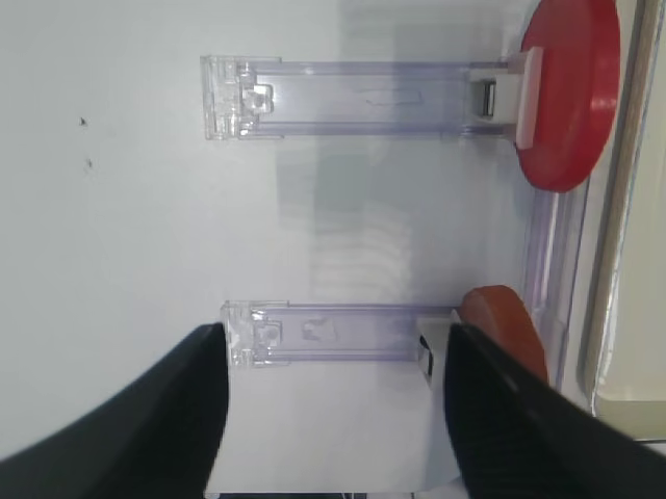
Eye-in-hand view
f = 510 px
<question>What's the camera's distance to the flat red tomato slice at [567, 94]? Use a full sentence.</question>
<answer>Relative to the camera, the flat red tomato slice at [567, 94] sits at a depth of 7.3 inches.</answer>
<question>How far into the scene is the surface at [644, 112], counting from the camera? Use a full sentence.</question>
<answer>Looking through the camera, the surface at [644, 112] is about 10.0 inches away.</answer>
<question>Find the depth of the surface at [277, 368]. Use a full sentence.</question>
<answer>The distance from the camera to the surface at [277, 368] is 11.5 inches.</answer>
<question>How long would a straight line from the flat red tomato slice at [567, 94] to the surface at [311, 48] be? Use a full sentence.</question>
<answer>The distance of the flat red tomato slice at [567, 94] from the surface at [311, 48] is about 4.6 inches.</answer>
